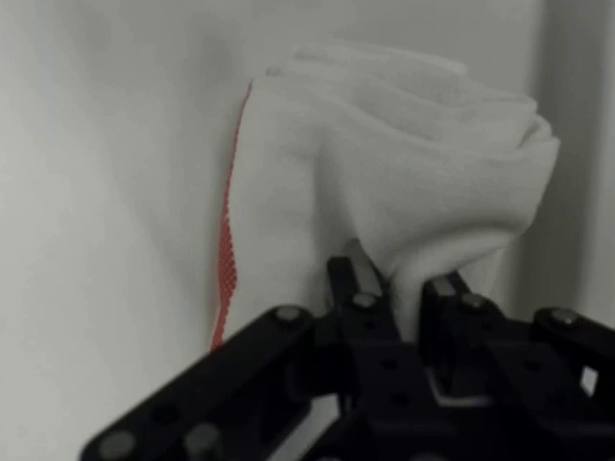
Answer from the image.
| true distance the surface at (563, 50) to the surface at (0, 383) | 0.255 metres |
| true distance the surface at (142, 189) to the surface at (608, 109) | 0.171 metres |
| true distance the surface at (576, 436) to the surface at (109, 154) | 0.174 metres |
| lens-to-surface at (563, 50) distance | 0.198 metres |
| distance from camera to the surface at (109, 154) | 0.196 metres |
